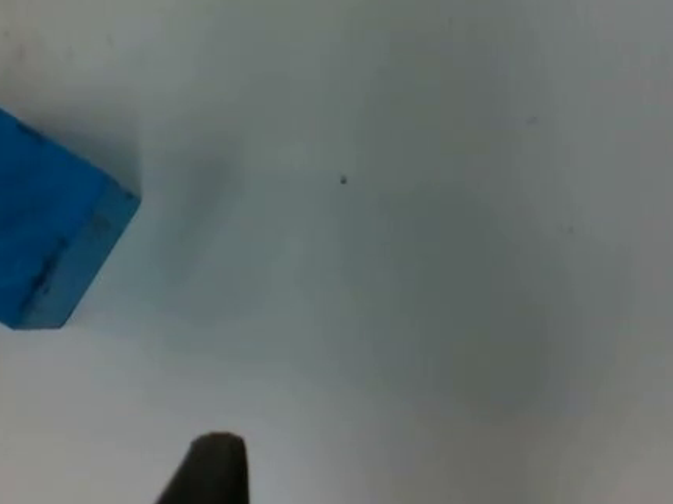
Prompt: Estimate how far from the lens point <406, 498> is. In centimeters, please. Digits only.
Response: 29.9

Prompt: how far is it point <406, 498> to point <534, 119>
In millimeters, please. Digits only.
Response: 127

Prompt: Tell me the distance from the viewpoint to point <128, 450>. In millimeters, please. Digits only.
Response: 297

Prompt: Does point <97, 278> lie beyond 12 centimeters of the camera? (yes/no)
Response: Yes.

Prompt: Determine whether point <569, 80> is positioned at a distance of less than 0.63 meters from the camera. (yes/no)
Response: Yes.

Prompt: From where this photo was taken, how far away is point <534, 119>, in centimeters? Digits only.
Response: 31.0

